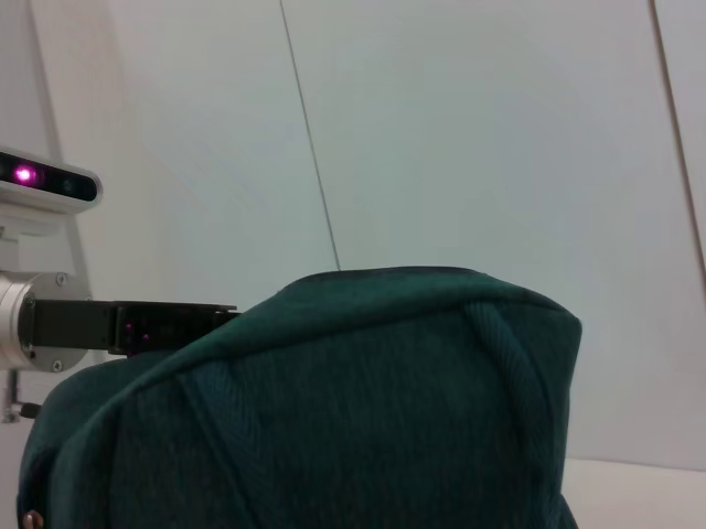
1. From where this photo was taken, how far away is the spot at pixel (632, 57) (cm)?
The camera sees the spot at pixel (632, 57) at a depth of 48 cm.
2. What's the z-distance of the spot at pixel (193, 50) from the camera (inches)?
From where the picture was taken, the spot at pixel (193, 50) is about 33 in away.
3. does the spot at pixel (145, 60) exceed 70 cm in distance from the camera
yes
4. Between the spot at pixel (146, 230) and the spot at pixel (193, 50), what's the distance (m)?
A string stretched from the spot at pixel (146, 230) to the spot at pixel (193, 50) would measure 0.31 m.
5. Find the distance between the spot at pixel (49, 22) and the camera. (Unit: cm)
The spot at pixel (49, 22) sits 114 cm from the camera.
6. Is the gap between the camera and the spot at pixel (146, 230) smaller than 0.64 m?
no
